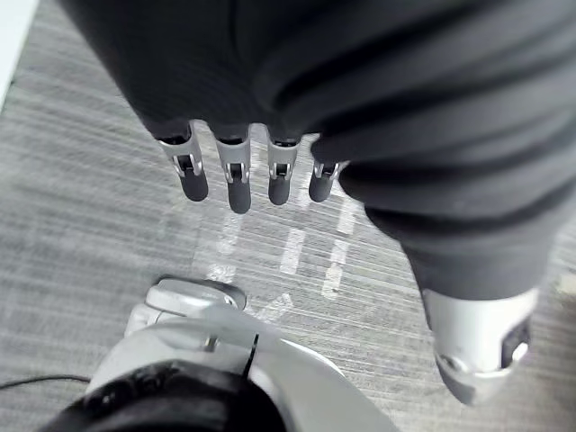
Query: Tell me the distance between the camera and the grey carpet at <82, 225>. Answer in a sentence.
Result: It's 21.6 in away.
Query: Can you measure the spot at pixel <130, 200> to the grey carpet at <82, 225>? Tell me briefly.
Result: Looks like 3.9 in.
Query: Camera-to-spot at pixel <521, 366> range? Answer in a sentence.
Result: The camera is 29.6 in from the spot at pixel <521, 366>.
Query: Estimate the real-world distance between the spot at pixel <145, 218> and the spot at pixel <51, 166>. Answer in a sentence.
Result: The distance is about 8.0 in.
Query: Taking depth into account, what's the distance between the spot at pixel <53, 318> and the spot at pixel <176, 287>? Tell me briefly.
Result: ~9.6 in
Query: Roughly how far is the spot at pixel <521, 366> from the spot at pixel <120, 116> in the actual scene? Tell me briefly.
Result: Close to 46.9 in.
